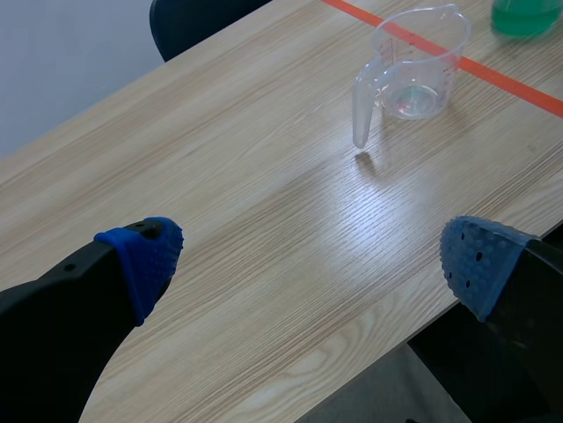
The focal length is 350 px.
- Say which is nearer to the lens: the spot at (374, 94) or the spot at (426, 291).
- Comparing the spot at (374, 94) and the spot at (426, 291), the smaller distance from the camera belongs to the spot at (426, 291).
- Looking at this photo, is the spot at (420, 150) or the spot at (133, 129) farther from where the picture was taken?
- Of the spot at (420, 150) and the spot at (133, 129), the one farther from the camera is the spot at (133, 129).
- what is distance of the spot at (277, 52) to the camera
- The camera is separated from the spot at (277, 52) by 0.538 meters.
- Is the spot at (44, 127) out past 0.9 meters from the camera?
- No
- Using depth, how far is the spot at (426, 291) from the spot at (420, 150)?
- The estimated distance from the spot at (420, 150) to the spot at (426, 291) is 0.158 meters.
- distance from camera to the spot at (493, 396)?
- Relative to the camera, the spot at (493, 396) sits at a depth of 0.395 meters.
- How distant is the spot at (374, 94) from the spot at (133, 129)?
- The direct distance between the spot at (133, 129) and the spot at (374, 94) works out to 0.366 meters.
